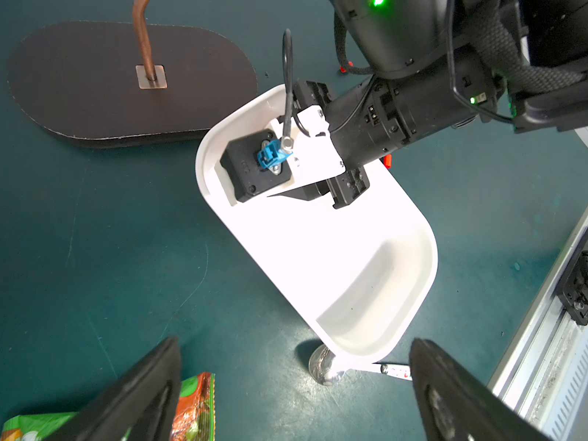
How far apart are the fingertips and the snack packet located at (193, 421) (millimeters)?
Roughly 146 mm.
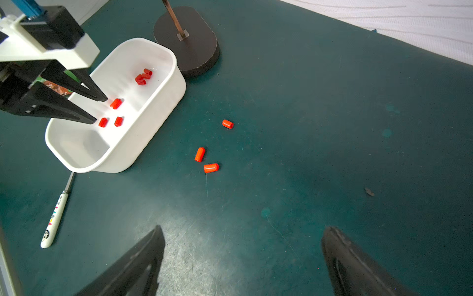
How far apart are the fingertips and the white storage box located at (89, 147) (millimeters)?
Roughly 392 mm.
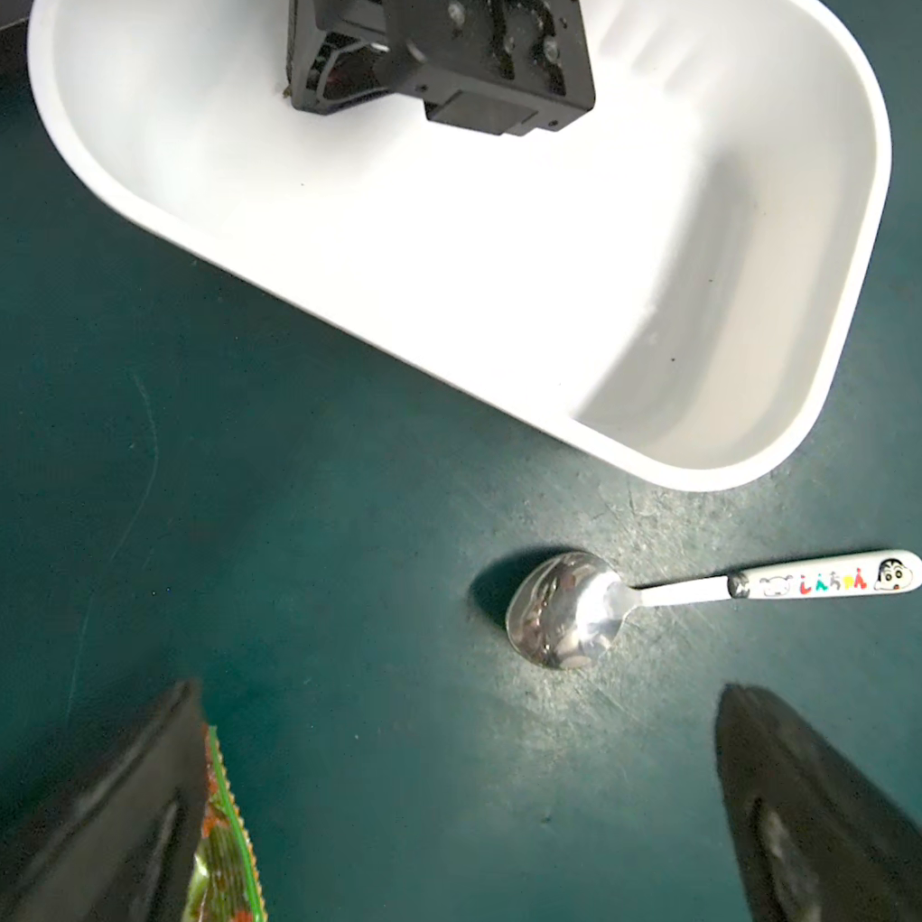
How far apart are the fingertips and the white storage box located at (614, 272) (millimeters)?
Roughly 182 mm.
